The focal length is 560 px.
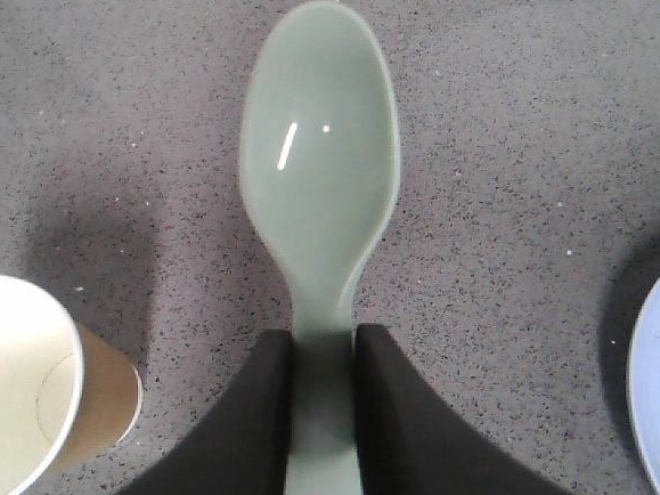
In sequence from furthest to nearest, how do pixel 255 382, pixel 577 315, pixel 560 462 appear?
pixel 577 315 > pixel 560 462 > pixel 255 382

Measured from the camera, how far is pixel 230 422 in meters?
0.081

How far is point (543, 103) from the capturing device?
0.404 m

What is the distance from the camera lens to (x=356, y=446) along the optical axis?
0.376 ft

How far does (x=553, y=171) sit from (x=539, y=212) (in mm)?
33

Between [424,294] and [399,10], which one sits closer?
[424,294]

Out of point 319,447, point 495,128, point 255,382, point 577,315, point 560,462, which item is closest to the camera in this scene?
point 255,382

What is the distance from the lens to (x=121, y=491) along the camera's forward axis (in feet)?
0.214

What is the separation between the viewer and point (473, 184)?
38.4cm

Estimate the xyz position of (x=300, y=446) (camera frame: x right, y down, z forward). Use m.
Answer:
(-0.006, 0.039, 0.113)

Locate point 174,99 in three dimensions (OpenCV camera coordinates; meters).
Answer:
(-0.112, -0.106, 0.400)

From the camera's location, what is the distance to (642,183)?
0.386 m

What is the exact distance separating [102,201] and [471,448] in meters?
0.350

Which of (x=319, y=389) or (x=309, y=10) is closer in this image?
(x=319, y=389)

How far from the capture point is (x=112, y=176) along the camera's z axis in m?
0.381

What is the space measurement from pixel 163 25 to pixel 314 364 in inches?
14.95

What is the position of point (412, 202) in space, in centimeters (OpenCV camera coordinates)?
(5.5, -3.0, 38.0)

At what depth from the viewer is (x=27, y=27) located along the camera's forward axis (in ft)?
1.364

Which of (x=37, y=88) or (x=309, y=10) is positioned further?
(x=37, y=88)

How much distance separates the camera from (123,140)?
38.9 centimetres

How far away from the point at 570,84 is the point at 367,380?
1.248 feet

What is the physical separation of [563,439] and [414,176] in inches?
7.27

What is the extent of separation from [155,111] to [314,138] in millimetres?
302
